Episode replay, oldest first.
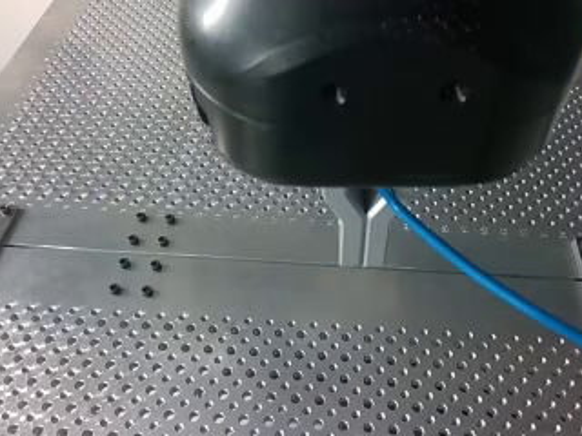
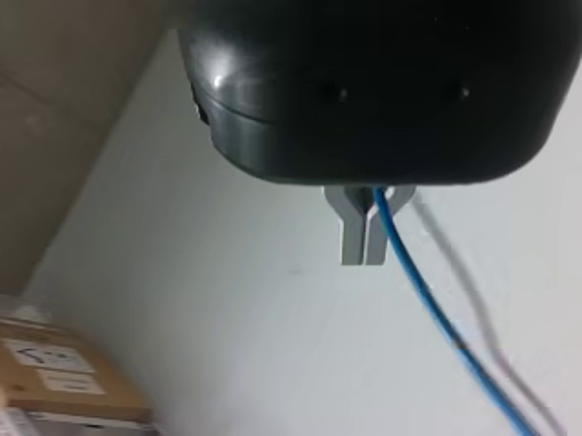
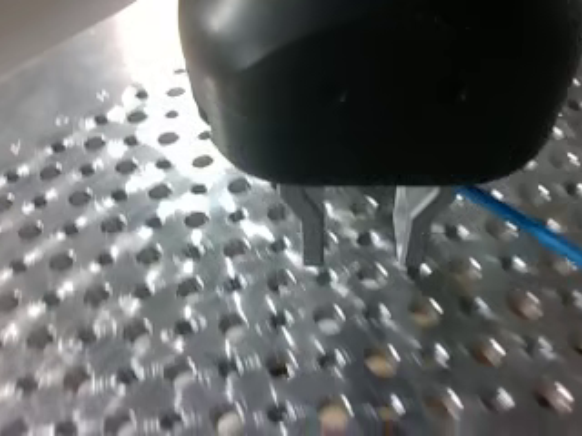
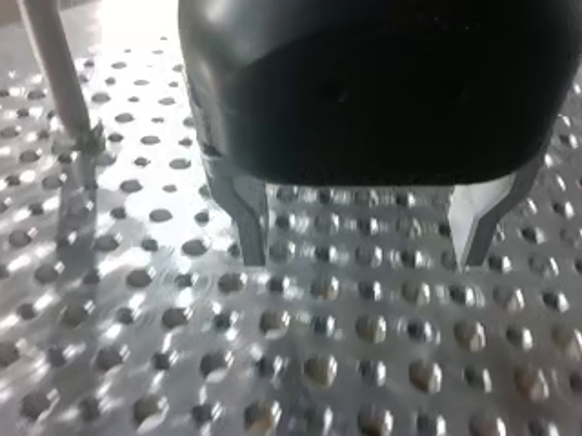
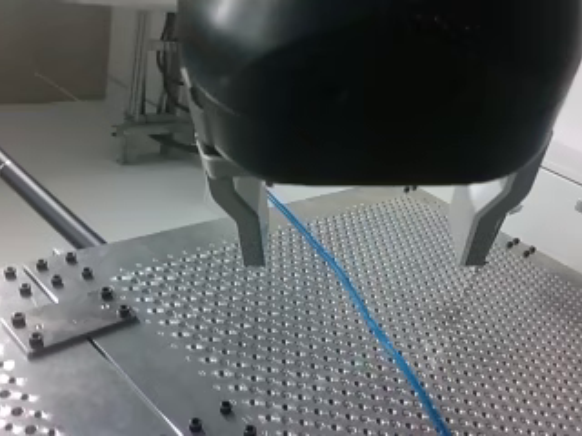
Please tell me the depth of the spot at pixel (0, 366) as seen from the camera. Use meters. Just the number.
0.433
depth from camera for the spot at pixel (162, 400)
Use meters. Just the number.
0.440
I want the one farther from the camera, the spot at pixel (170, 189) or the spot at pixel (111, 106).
spot at pixel (111, 106)
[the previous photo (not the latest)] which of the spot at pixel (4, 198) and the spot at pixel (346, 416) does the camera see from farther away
spot at pixel (4, 198)
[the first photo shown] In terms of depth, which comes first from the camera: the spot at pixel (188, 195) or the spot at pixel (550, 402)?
spot at pixel (550, 402)
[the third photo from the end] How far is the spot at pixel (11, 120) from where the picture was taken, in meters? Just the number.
0.233
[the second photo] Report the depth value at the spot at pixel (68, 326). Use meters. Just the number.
1.911
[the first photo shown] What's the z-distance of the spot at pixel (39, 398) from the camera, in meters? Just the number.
0.460
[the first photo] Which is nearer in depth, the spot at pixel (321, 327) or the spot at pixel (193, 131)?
spot at pixel (321, 327)
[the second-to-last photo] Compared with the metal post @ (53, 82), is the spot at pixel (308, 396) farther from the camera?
No.
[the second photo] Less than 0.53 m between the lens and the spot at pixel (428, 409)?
No.
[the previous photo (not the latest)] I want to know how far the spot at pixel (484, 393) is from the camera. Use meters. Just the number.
0.143
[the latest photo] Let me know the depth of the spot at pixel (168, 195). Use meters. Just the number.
2.265
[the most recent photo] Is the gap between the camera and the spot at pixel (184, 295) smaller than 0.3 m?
No.
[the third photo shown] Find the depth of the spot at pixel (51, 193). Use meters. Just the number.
0.205
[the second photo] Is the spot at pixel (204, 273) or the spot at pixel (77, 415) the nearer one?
spot at pixel (77, 415)
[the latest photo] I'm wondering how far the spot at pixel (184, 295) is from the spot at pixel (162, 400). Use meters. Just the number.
0.144
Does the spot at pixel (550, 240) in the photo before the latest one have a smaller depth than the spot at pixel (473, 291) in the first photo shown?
Yes.
